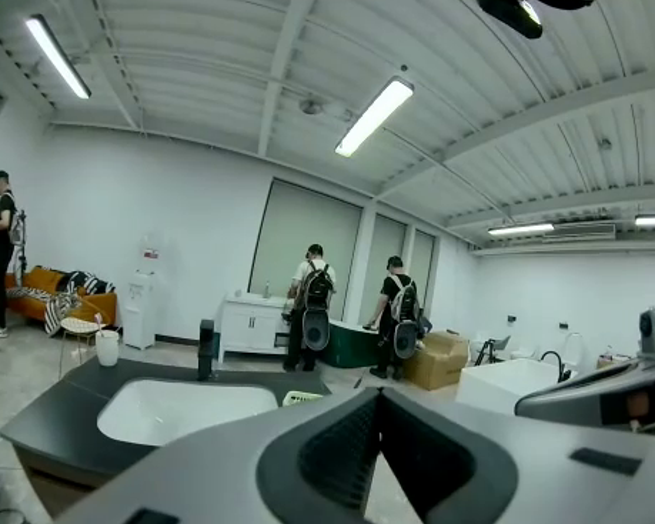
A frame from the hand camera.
Q: Compute the depth of point 307,143 in camera coordinates. (in metres)
A: 2.76 m
Q: 3 m — is point 475,387 closer than that to the camera?
A: yes
Q: Guess how far point 384,250 is from the lens. (in metres)
A: 3.81 m
Q: I need to know which is nearer the camera, point 306,163 or point 398,229.
A: point 306,163
Q: what is distance between point 306,163 and point 398,229
(in metres)
A: 2.04 m
Q: How far is point 254,262 to point 307,143? (in metres)
A: 1.76 m
Q: What's the range from the camera to point 210,306? (in metres)
A: 2.81 m
